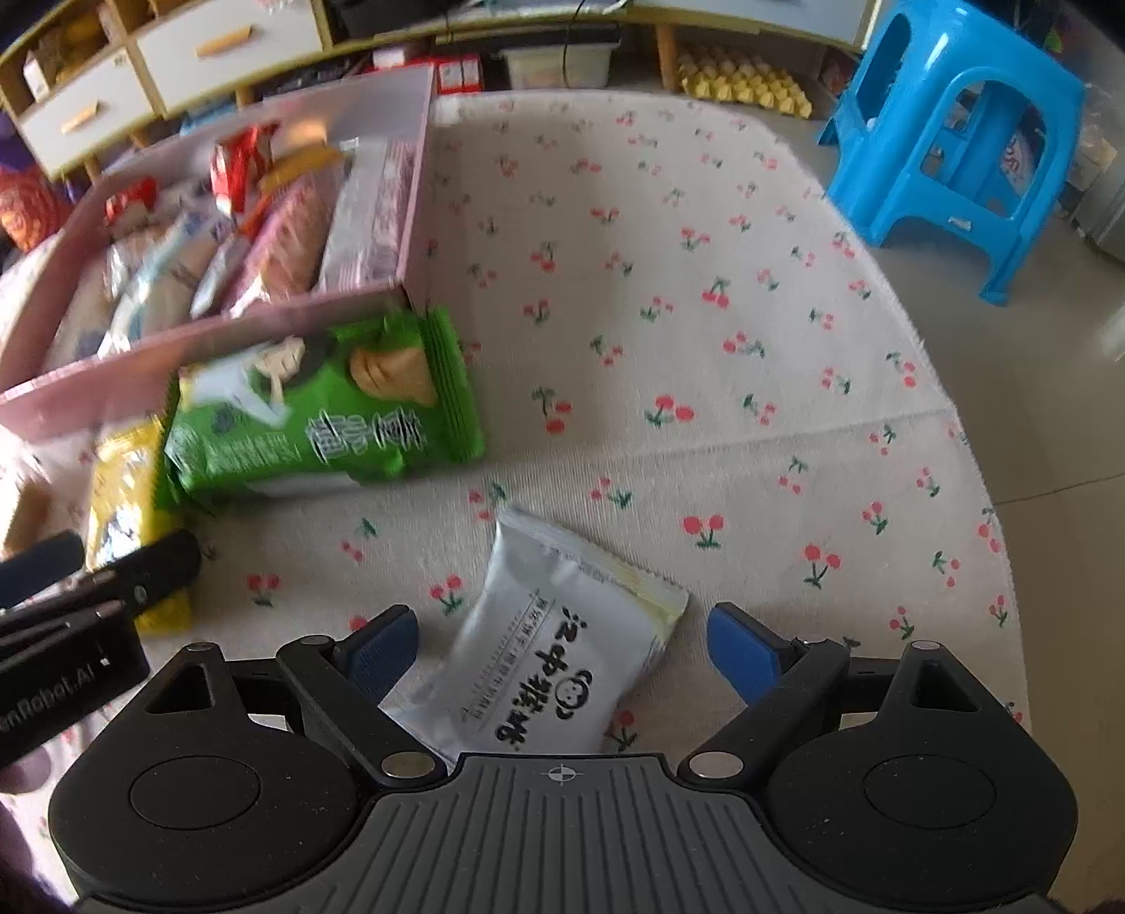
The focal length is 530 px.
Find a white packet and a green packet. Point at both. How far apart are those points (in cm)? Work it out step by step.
White packet: pixel (564, 630), depth: about 14.7 cm
Green packet: pixel (365, 401), depth: about 14.3 cm
Difference in the image plane: about 8.7 cm
Depth difference = 14.7 - 14.3 = 0.4 cm
Straight-line distance = sqrt(difference in the image plane^2 + depth difference^2) = sqrt(8.7^2 + 0.4^2) = 8.7 cm
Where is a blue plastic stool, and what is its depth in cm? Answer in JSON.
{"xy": [877, 131], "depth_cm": 54.2}
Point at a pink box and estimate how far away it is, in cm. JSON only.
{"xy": [388, 103], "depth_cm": 24.2}
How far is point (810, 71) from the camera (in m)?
0.912
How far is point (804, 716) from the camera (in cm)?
6.6
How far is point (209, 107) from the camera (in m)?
0.678
